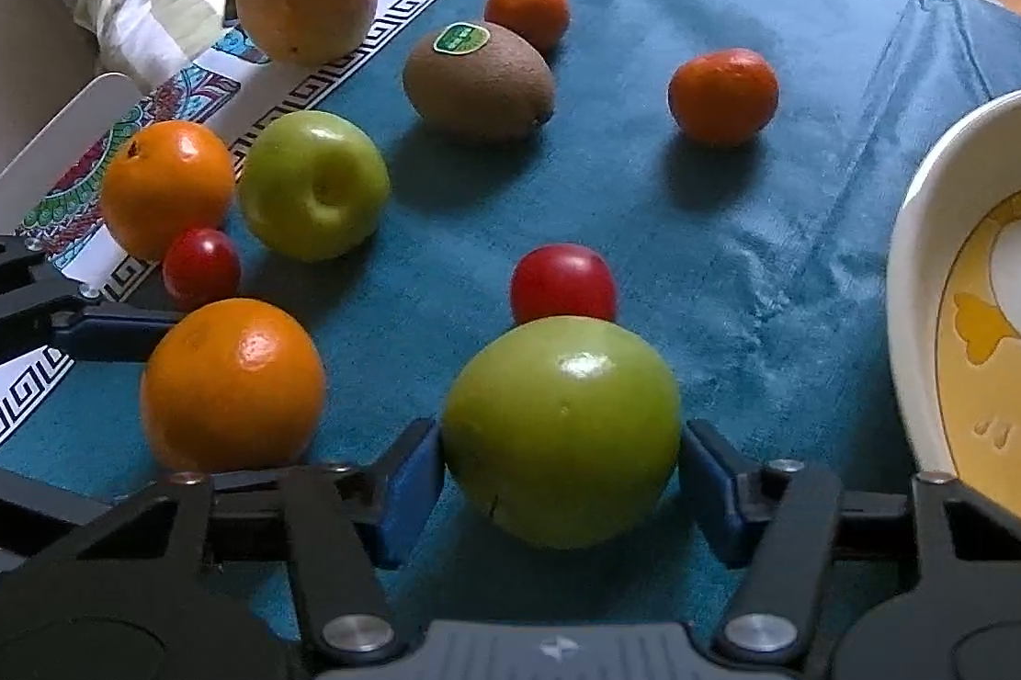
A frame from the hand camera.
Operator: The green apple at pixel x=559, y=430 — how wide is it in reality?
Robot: 0.047 m
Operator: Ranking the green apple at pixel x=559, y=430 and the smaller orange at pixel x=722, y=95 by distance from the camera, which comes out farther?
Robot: the smaller orange
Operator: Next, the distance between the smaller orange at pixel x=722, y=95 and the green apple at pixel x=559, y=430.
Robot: 0.142 m
